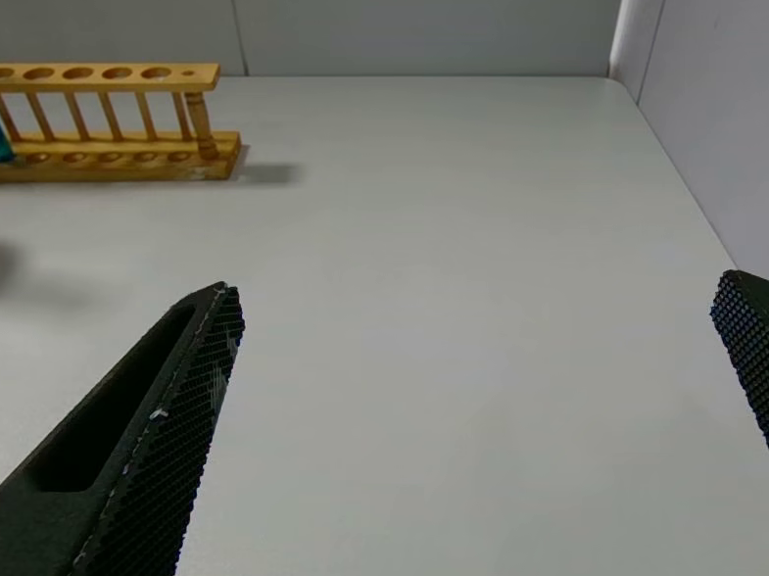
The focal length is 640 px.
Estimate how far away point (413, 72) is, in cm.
81.3
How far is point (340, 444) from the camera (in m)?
0.357
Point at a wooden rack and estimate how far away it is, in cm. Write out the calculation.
Location: (191, 155)
Endpoints: (63, 64), (63, 180)
Size in the image = 180 − 64 = 116 px
True size ≈ 9.9 cm
Depth = focal length × true size ÷ size in the image = 640 × 9.9 ÷ 116 = 54.6 cm
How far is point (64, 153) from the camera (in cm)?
57.8
